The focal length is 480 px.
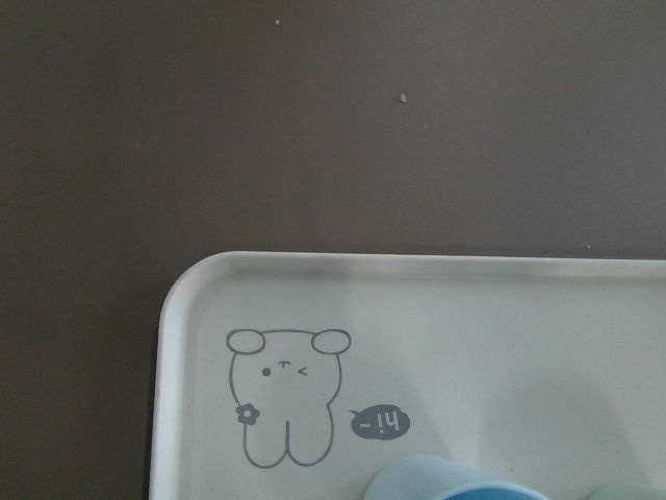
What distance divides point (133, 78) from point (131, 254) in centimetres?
9.3

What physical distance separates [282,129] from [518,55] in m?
0.14

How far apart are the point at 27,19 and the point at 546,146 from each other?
0.29 m

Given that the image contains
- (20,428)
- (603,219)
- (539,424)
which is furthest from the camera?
(603,219)

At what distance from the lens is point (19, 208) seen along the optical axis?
235 mm

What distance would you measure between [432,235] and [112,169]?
16.6cm

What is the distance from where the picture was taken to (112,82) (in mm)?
250

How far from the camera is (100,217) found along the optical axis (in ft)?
0.78

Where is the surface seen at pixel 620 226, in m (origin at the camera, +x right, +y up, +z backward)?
(0.157, 0.014, -0.265)

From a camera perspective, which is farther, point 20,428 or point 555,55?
point 555,55

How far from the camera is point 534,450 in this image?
23.8 centimetres

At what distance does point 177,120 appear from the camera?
25.0 cm

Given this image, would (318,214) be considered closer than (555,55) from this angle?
Yes

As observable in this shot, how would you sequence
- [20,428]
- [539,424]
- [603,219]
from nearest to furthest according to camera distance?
1. [20,428]
2. [539,424]
3. [603,219]

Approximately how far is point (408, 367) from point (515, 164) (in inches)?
4.92

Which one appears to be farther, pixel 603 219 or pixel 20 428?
pixel 603 219

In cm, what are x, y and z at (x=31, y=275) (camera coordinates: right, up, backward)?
(-14.4, -1.1, -23.0)

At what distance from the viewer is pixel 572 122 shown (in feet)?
0.90

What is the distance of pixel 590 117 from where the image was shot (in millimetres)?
275

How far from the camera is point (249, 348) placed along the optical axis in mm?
233

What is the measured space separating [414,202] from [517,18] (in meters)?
0.13

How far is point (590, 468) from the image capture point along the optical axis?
0.785 feet

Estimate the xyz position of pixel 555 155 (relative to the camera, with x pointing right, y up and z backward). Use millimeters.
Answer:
(123, 54, -268)
